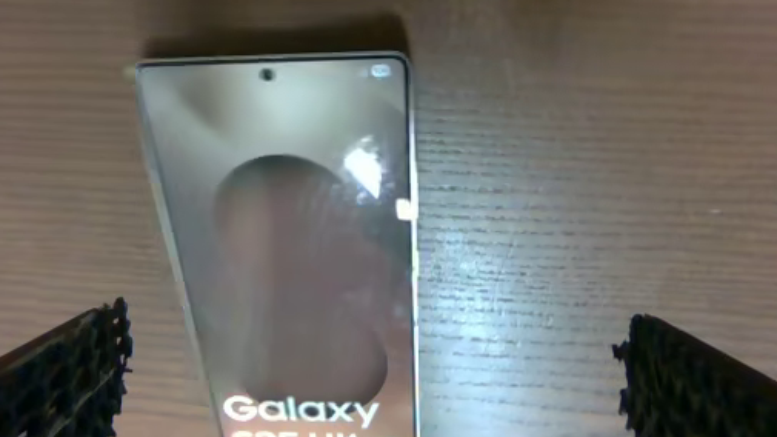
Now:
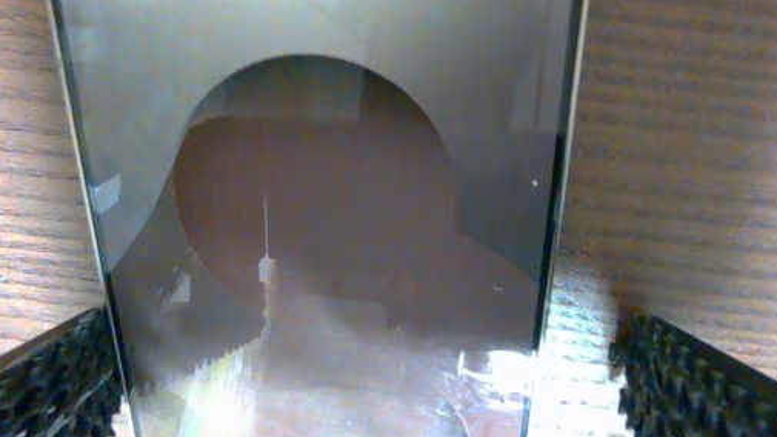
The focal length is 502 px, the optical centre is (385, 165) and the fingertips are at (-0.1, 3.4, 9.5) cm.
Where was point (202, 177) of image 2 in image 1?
[231, 212]
